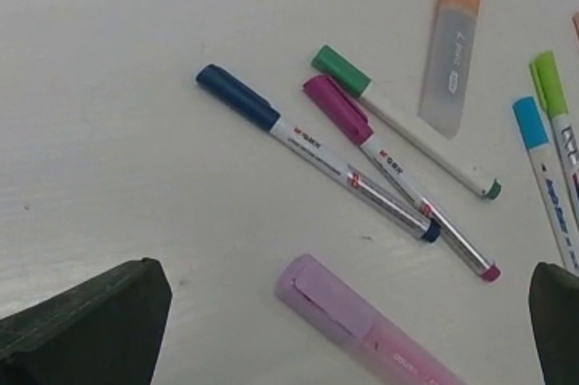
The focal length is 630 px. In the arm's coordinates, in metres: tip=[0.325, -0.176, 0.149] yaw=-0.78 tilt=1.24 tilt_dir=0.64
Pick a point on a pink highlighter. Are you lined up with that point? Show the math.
Pink highlighter: at (317, 294)
Spot straight below the gripper: (226, 332)
Error right in the picture ≈ 0.035 m
Error up in the picture ≈ 0.017 m
Picture right, in the arm's axes = (cos(yaw), sin(yaw)) = (cos(-0.78), sin(-0.78)) = (0.711, -0.703)
Picture up, in the arm's axes = (-sin(yaw), cos(yaw)) = (0.703, 0.711)
Move = error right · picture right + error up · picture up = 0.035 · (0.711, -0.703) + 0.017 · (0.703, 0.711) = (0.037, -0.013) m
Goal = tip + move = (0.325, -0.176) + (0.037, -0.013) = (0.362, -0.189) m
Length of the move = √(0.037² + (-0.013)²) = 0.039 m
Lined up (within 0.02 m)? 0.039 ≥ 0.02, so no
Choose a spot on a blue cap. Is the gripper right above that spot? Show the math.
Blue cap: at (215, 79)
Spot straight below the gripper: (226, 332)
Error right in the picture ≈ -0.017 m
Error up in the picture ≈ 0.114 m
Picture right, in the arm's axes = (cos(yaw), sin(yaw)) = (cos(-0.78), sin(-0.78)) = (0.711, -0.703)
Picture up, in the arm's axes = (-sin(yaw), cos(yaw)) = (0.703, 0.711)
Move = error right · picture right + error up · picture up = -0.017 · (0.711, -0.703) + 0.114 · (0.703, 0.711) = (0.068, 0.093) m
Goal = tip + move = (0.325, -0.176) + (0.068, 0.093) = (0.393, -0.083) m
Length of the move = √(0.068² + 0.093²) = 0.115 m
Lined up (within 0.02 m)? 0.115 ≥ 0.02, so no
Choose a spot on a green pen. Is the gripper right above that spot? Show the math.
Green pen: at (544, 74)
Spot straight below the gripper: (226, 332)
Error right in the picture ≈ 0.178 m
Error up in the picture ≈ 0.164 m
Picture right, in the arm's axes = (cos(yaw), sin(yaw)) = (cos(-0.78), sin(-0.78)) = (0.711, -0.703)
Picture up, in the arm's axes = (-sin(yaw), cos(yaw)) = (0.703, 0.711)
Move = error right · picture right + error up · picture up = 0.178 · (0.711, -0.703) + 0.164 · (0.703, 0.711) = (0.242, -0.009) m
Goal = tip + move = (0.325, -0.176) + (0.242, -0.009) = (0.567, -0.185) m
Length of the move = √(0.242² + (-0.009)²) = 0.242 m
Lined up (within 0.02 m)? 0.242 ≥ 0.02, so no
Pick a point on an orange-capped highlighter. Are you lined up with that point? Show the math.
Orange-capped highlighter: at (445, 82)
Spot straight below the gripper: (226, 332)
Error right in the picture ≈ 0.104 m
Error up in the picture ≈ 0.138 m
Picture right, in the arm's axes = (cos(yaw), sin(yaw)) = (cos(-0.78), sin(-0.78)) = (0.711, -0.703)
Picture up, in the arm's axes = (-sin(yaw), cos(yaw)) = (0.703, 0.711)
Move = error right · picture right + error up · picture up = 0.104 · (0.711, -0.703) + 0.138 · (0.703, 0.711) = (0.171, 0.025) m
Goal = tip + move = (0.325, -0.176) + (0.171, 0.025) = (0.496, -0.151) m
Length of the move = √(0.171² + 0.025²) = 0.173 m
Lined up (within 0.02 m)? 0.173 ≥ 0.02, so no
